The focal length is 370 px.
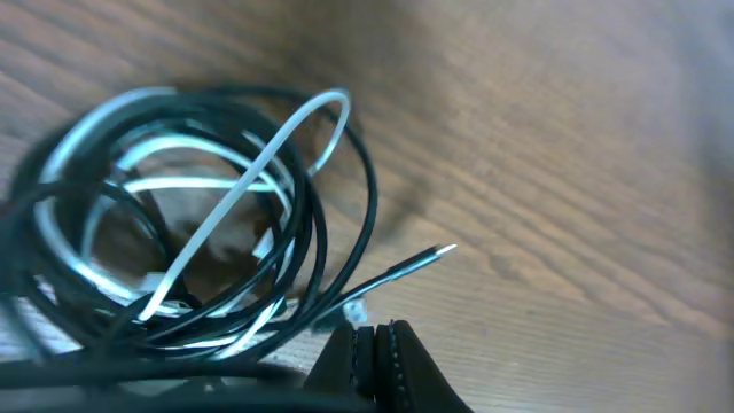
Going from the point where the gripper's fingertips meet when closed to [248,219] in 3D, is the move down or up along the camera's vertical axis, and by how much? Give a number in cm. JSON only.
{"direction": "up", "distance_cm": 2.8}

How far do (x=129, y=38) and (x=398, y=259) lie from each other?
16.0 centimetres

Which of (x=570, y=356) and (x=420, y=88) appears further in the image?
(x=570, y=356)

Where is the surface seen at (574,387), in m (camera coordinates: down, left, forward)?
(0.134, -0.151, 0.275)

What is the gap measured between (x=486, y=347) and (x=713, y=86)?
0.283m

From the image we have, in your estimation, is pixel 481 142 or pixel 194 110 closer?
pixel 194 110

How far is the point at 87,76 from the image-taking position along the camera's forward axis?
0.145m

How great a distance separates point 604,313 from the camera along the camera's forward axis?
0.278m

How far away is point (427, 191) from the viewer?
0.209m

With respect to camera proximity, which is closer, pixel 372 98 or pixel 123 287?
pixel 123 287

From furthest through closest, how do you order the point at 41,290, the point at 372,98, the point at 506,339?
the point at 506,339 → the point at 372,98 → the point at 41,290

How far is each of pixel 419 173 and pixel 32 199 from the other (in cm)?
16.3

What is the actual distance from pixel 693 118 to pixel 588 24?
0.443ft

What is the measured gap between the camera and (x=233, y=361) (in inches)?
6.30

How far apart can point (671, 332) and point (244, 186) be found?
0.366 m

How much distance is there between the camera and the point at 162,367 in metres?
0.141

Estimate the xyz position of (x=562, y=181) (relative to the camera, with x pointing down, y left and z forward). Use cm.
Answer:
(-1.7, -12.8, 24.7)

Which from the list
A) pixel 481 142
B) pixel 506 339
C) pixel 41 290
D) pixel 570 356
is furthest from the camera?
pixel 570 356

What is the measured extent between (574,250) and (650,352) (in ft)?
0.452

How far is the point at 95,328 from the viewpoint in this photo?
137 mm

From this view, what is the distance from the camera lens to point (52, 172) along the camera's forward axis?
0.428 feet

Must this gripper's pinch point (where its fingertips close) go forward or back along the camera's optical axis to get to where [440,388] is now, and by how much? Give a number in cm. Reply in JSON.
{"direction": "back", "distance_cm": 3.7}

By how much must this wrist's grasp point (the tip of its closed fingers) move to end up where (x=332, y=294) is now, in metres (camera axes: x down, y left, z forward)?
(0.008, 0.018, 0.085)

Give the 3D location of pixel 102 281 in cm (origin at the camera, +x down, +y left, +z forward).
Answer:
(2.7, 9.8, 13.5)

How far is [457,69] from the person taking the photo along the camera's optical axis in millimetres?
207

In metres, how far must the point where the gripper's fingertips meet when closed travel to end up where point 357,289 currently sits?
0.097

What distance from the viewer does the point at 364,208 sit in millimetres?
196
